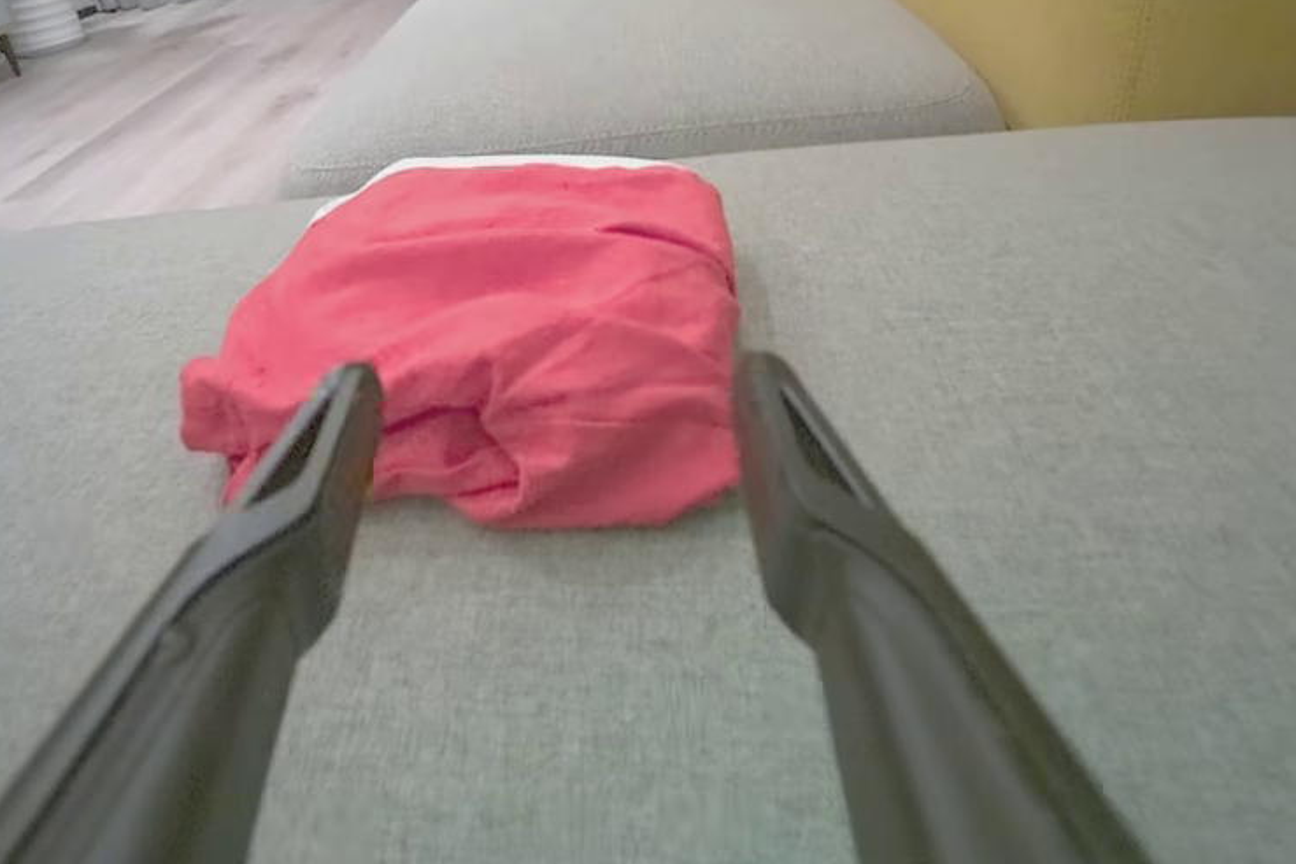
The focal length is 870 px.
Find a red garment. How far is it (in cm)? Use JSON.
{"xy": [521, 284], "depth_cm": 25.5}
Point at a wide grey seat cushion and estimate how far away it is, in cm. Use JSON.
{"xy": [648, 25], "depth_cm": 72.7}
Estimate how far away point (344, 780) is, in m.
0.18
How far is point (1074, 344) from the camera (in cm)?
26.1
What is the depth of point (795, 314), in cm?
29.1
